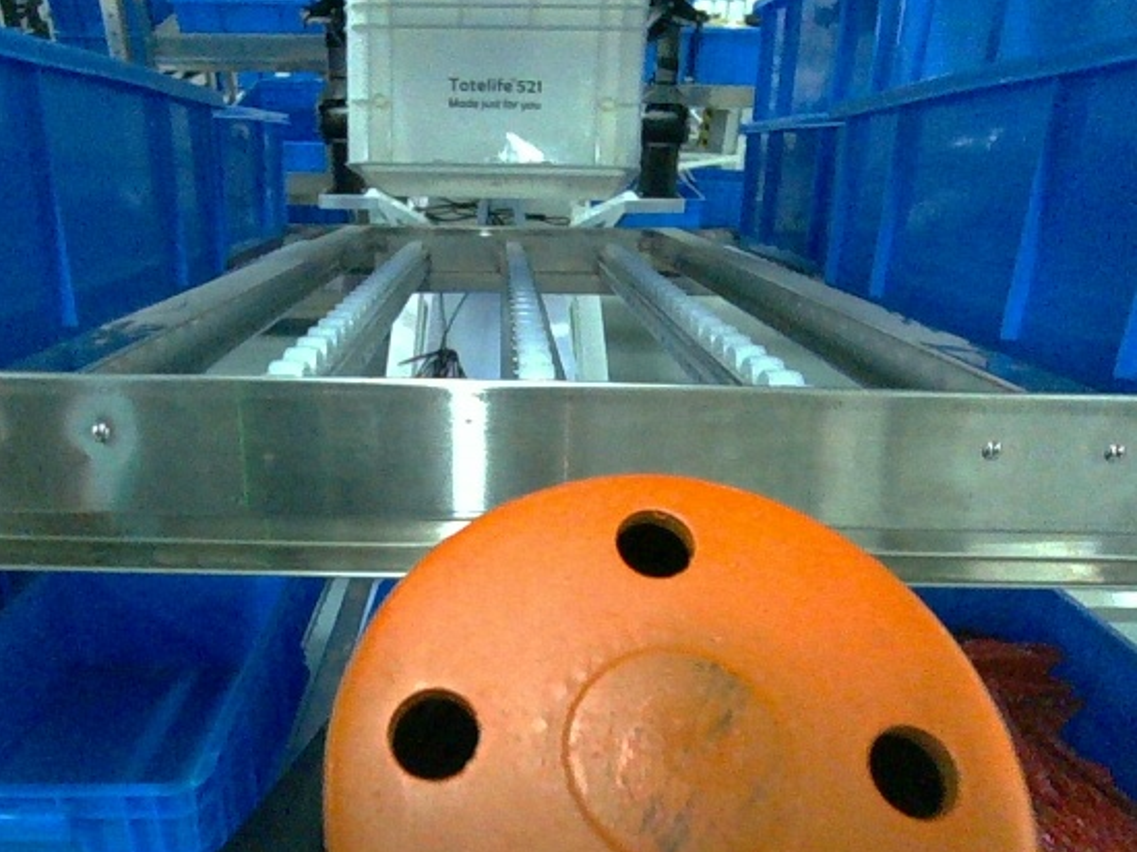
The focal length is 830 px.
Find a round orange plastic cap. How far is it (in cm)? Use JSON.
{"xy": [683, 737], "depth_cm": 6.8}
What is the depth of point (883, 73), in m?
0.751
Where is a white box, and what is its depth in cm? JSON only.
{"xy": [497, 87], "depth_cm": 101.5}
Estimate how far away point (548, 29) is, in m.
1.003
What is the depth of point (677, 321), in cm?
67.5
